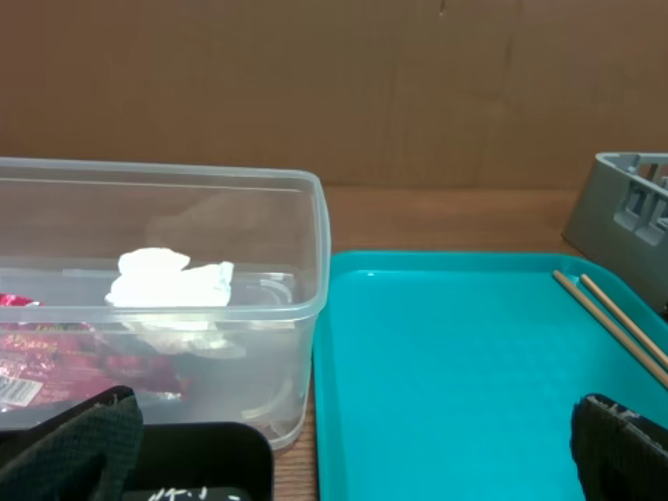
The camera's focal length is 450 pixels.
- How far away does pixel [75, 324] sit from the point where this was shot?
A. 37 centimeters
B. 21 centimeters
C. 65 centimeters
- B
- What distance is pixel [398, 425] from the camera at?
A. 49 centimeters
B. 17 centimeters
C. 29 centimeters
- C
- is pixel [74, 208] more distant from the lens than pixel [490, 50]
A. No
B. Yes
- A
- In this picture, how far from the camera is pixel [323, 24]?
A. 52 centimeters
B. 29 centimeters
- A
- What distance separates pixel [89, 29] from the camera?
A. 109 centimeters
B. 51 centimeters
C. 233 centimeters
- B
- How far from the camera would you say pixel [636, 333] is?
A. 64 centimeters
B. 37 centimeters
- B
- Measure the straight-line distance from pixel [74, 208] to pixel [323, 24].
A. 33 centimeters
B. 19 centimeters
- A
